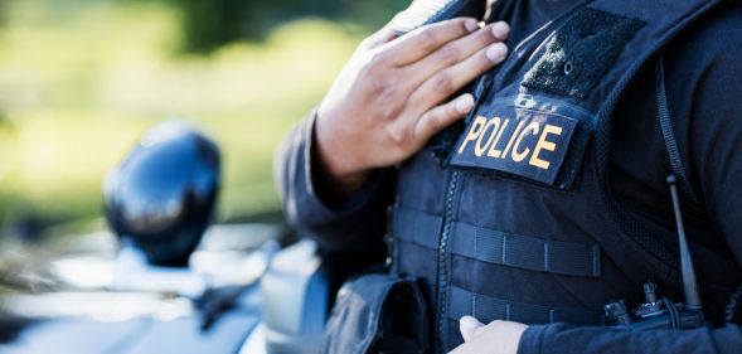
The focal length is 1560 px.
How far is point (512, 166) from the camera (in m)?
1.255
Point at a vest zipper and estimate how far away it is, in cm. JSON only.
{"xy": [446, 229], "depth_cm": 133.4}
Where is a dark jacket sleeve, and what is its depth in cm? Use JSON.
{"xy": [319, 213], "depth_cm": 148.0}
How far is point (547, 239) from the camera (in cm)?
125.4
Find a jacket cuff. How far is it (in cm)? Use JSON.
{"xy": [313, 180], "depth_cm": 148.1}
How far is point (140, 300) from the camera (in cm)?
176.2
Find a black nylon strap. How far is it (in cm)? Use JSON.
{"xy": [502, 246], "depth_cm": 127.4}
